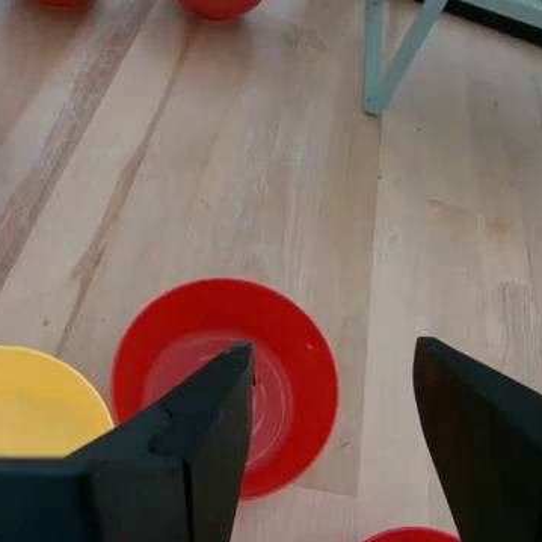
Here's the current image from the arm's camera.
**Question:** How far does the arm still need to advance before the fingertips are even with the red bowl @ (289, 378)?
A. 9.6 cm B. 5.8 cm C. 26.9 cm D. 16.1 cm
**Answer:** D

